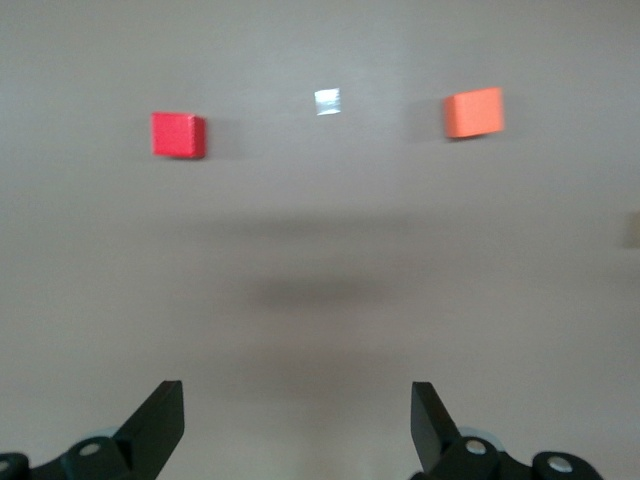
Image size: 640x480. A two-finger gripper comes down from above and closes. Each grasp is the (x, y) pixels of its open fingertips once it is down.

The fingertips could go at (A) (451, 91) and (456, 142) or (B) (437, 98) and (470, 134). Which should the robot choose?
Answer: A

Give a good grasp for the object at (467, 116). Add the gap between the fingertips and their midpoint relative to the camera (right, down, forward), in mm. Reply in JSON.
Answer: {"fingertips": [[466, 86], [471, 140]], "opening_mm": 64, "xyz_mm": [179, -159, 473]}

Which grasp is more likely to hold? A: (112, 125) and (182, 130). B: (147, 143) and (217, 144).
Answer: B

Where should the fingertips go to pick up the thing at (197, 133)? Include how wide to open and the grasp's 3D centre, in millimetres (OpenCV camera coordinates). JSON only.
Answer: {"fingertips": [[151, 145], [214, 122]], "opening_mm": 86, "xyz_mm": [-175, -138, 480]}

